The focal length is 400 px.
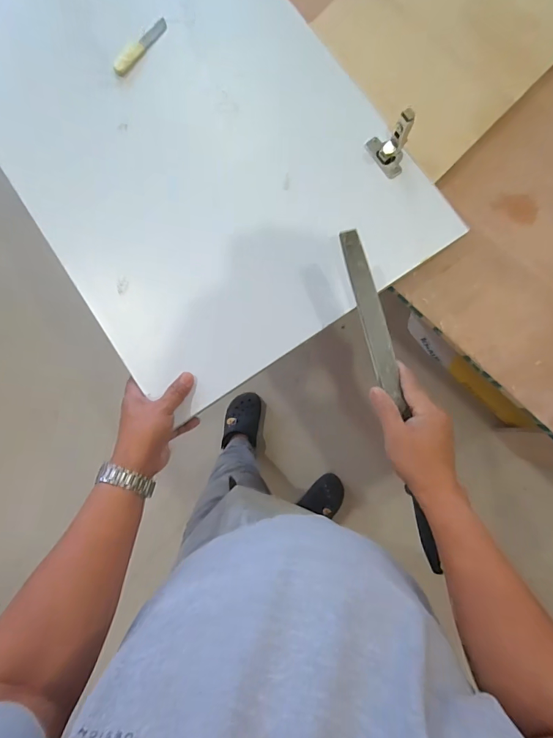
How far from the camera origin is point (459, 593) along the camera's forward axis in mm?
373

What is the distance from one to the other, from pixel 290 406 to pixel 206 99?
92.0cm

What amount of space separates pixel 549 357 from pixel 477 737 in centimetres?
46.2

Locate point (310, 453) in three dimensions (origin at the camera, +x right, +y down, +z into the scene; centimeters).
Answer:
(11.0, 27.4, 129.3)

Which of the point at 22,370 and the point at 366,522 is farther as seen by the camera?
the point at 22,370

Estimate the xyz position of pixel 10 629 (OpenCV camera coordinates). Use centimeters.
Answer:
(-20.7, 20.3, 30.9)

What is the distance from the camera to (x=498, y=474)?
128.3 centimetres

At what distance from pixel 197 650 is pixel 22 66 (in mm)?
720

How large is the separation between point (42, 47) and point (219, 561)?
27.66 inches

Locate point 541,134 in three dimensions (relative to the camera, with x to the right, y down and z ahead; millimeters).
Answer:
(374, -330, 560)

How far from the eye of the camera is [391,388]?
18.29 inches

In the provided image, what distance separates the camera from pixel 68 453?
1.713m

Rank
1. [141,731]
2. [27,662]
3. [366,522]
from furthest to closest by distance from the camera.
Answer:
[366,522] → [27,662] → [141,731]

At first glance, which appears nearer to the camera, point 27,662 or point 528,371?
point 27,662

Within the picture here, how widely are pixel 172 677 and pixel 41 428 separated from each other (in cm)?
169.4

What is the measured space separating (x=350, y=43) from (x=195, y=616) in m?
0.764

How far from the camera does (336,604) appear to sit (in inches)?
11.15

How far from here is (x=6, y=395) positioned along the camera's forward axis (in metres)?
1.618

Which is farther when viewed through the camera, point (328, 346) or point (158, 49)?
point (328, 346)

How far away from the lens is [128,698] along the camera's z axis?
21.6cm

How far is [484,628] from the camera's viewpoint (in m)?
0.352

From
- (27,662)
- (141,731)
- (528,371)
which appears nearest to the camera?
(141,731)

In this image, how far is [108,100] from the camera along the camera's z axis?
1.817 ft
